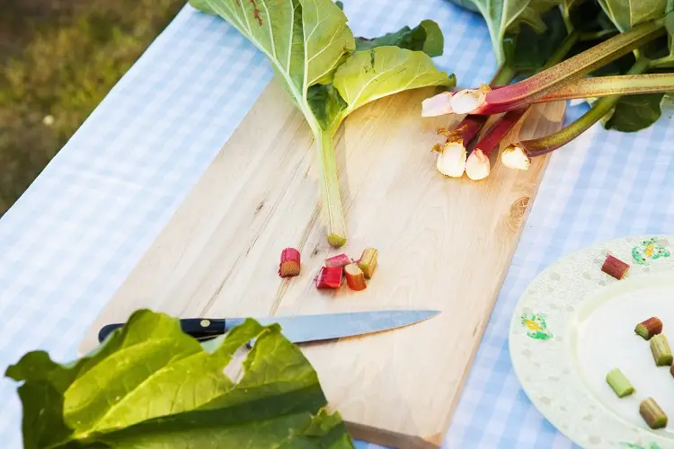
nearer to lens (the black knife handle / pixel (544, 27)) = the black knife handle
range the black knife handle at (186, 326) to the rhubarb leaf at (372, 81) = 0.36 m
the kitchen knife camera depth = 1.32 m
the rhubarb stalk at (554, 74) observed depth = 1.46 m
